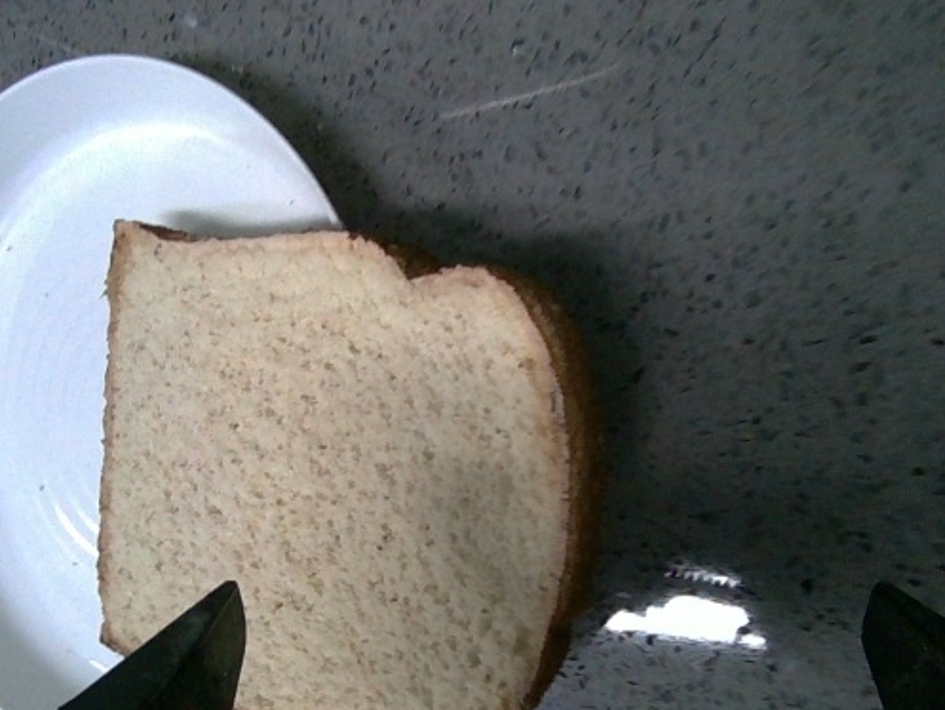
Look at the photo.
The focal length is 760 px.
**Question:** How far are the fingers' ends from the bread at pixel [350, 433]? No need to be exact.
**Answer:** 0.06m

